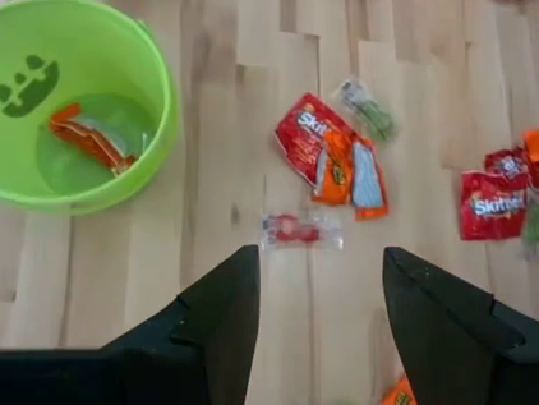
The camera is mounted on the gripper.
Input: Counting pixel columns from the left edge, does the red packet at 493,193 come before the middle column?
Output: No.
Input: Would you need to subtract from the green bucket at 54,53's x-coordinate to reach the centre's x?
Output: No.
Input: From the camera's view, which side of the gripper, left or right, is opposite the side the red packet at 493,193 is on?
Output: Left.
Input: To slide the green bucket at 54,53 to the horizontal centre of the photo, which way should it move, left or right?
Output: Right.
